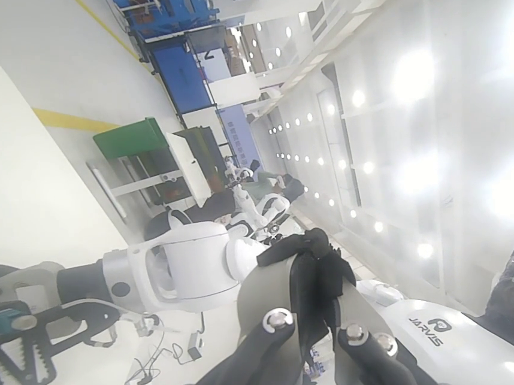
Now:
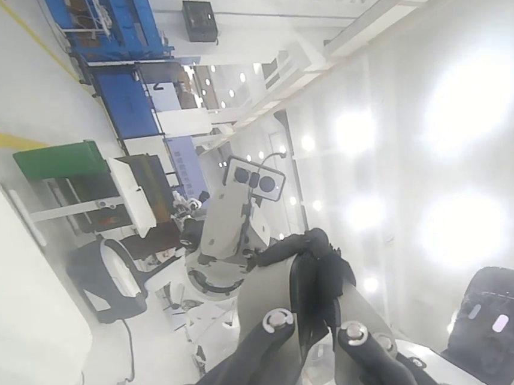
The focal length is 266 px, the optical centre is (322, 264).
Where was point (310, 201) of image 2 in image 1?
[360, 163]
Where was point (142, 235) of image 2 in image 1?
[200, 205]
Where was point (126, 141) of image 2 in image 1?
[184, 115]
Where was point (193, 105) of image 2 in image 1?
[242, 71]
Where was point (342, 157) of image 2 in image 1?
[396, 110]
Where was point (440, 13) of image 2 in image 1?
out of view
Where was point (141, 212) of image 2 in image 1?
[198, 183]
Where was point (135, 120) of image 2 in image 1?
[190, 93]
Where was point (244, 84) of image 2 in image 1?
[290, 39]
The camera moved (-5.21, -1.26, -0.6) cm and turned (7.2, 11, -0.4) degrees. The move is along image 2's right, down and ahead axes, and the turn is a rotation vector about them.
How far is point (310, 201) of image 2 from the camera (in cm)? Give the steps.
In image 1: (360, 163)
Lens distortion: small
With the camera's turn undone = (360, 163) rotated by (-7.2, -11, 0.4) degrees = (309, 201)
Parallax in x = 309 − 310 = -1 px, too small to triangulate
Depth by eye ≈ 1171.6 cm
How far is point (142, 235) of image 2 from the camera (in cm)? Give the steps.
In image 1: (200, 205)
Lens distortion: small
With the camera's turn undone = (200, 205) rotated by (-7.2, -11, 0.4) degrees = (135, 234)
Parallax in x = 135 − 142 = -7 px, too small to triangulate
Depth by eye ≈ 209.6 cm
